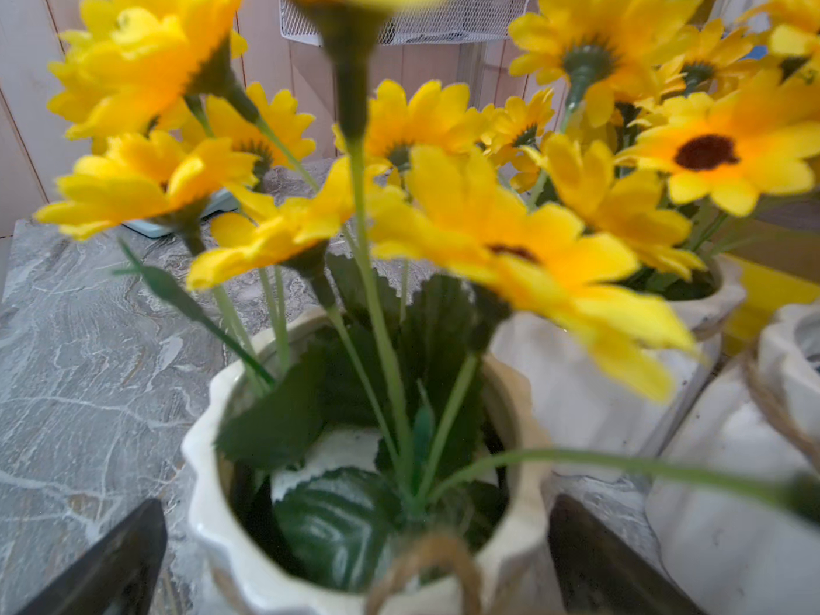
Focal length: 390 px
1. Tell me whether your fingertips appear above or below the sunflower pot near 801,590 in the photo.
above
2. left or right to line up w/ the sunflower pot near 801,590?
right
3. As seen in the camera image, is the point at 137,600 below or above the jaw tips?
below
